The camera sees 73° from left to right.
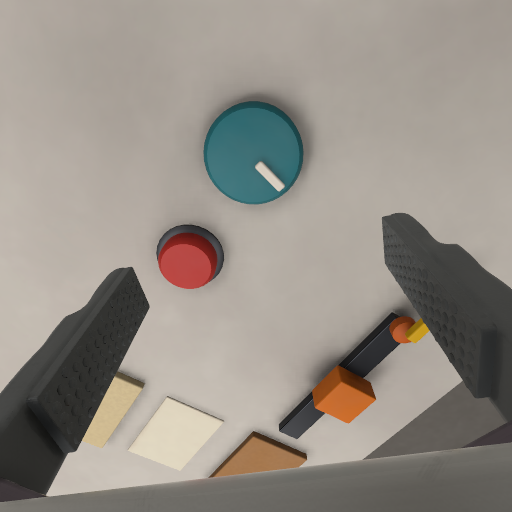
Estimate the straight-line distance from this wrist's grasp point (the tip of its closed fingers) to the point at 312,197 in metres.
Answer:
0.19

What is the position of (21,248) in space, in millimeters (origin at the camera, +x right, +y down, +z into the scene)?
(-238, -8, 348)

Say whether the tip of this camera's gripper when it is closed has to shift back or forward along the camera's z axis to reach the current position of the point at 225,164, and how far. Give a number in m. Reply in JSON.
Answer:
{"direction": "forward", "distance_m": 0.137}

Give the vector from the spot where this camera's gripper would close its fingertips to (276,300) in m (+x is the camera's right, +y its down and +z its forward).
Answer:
(0.022, 0.044, 0.225)

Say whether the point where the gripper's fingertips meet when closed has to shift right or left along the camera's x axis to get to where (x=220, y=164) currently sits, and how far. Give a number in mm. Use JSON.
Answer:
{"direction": "left", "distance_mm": 30}

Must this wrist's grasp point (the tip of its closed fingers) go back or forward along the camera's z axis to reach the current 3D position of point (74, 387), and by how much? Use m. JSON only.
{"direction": "back", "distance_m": 0.047}

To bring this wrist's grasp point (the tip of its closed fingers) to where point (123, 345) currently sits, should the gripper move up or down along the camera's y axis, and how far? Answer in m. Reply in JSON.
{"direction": "down", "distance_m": 0.030}

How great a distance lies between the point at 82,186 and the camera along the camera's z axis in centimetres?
31.8

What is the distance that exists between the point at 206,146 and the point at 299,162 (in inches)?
3.06

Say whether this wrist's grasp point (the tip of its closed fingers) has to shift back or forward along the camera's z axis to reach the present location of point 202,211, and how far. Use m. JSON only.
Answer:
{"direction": "forward", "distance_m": 0.181}

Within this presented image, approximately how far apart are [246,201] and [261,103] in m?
0.08

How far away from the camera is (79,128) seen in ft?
0.97

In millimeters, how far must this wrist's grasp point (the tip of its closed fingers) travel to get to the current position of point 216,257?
194

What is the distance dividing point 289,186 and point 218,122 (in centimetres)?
7.8

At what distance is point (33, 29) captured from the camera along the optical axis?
0.863 feet

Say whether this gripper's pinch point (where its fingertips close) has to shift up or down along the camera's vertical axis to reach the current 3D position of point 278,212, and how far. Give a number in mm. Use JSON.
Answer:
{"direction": "up", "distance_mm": 45}

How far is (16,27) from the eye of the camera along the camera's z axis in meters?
0.26

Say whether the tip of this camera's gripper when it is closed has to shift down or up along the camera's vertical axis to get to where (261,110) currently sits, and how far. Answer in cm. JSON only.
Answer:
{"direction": "up", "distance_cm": 11.7}

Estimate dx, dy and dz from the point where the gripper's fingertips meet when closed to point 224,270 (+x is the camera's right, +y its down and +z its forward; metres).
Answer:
(-0.033, 0.011, 0.209)

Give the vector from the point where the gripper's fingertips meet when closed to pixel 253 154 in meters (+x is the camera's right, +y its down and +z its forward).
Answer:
(-0.003, -0.087, 0.133)
